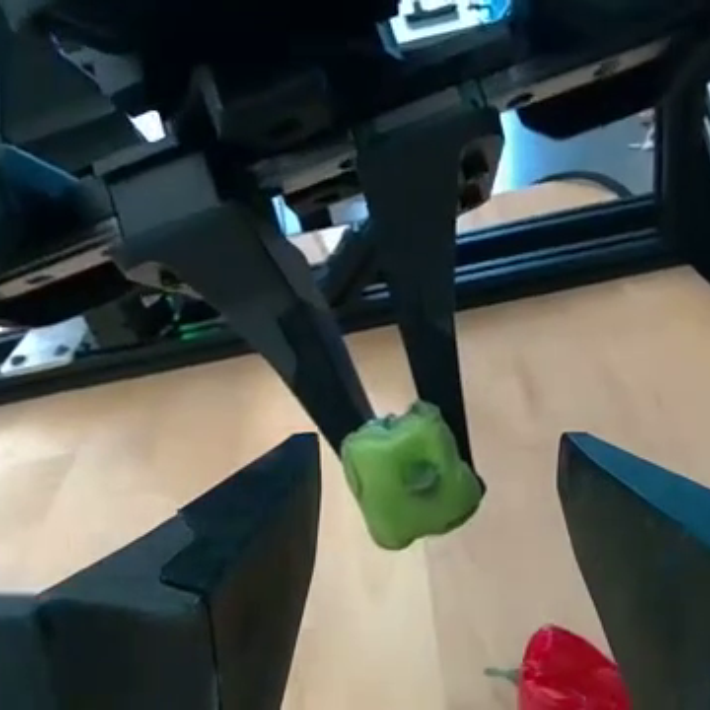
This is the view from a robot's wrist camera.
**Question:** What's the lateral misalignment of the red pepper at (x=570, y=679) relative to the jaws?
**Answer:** right by 1.7 inches

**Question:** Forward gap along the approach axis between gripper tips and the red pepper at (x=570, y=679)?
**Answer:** 1.7 inches

